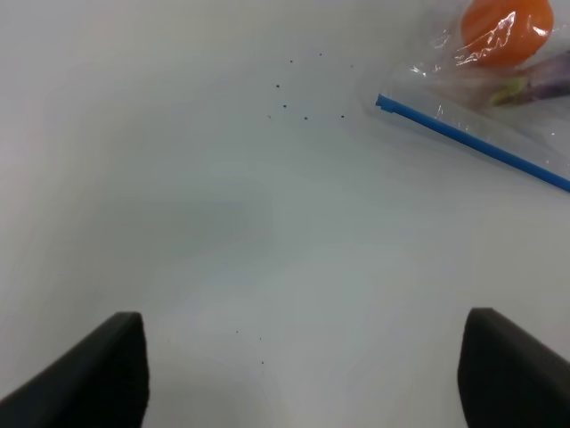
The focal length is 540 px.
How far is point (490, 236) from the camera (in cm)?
35.8
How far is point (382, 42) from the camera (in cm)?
41.3
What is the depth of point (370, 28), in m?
0.42
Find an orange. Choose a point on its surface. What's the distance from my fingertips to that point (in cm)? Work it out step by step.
Where the fingertips would meet: pixel (304, 349), depth ≈ 12.4 cm
Orange: pixel (503, 30), depth ≈ 37.2 cm
Ahead = object depth − fingertip depth = 37.2 − 12.4 = 24.8 cm
Right of the fingertips ≈ 14.2 cm
Down from the fingertips ≈ -15.7 cm
Distance = √(ahead² + right² + down²) = √(24.8² + 14.2² + (-15.7)²) = 32.6 cm
